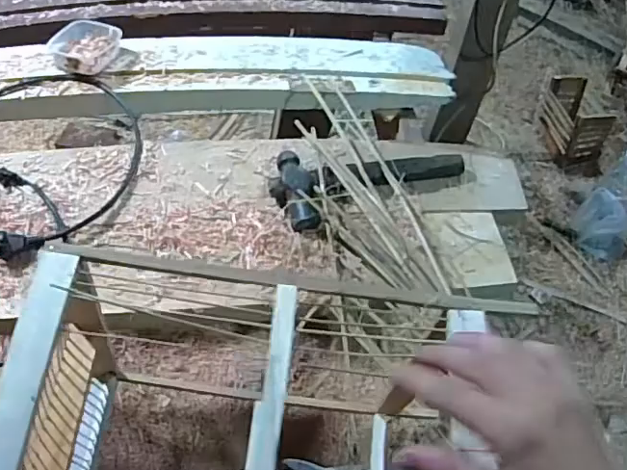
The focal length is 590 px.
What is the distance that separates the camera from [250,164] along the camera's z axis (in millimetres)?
743

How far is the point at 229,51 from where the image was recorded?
87.5cm

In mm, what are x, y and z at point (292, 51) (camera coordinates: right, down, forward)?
(-25, -286, 903)

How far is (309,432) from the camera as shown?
96.0 cm

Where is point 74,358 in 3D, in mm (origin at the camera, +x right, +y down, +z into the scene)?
(-186, 98, 432)

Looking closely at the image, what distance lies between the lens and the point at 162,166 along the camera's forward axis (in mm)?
719

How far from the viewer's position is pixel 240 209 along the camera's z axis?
70.2cm

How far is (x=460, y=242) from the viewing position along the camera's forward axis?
29.66 inches

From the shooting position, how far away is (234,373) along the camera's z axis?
3.392 feet

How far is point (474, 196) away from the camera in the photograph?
79.7cm

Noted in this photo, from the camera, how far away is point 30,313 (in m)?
0.335
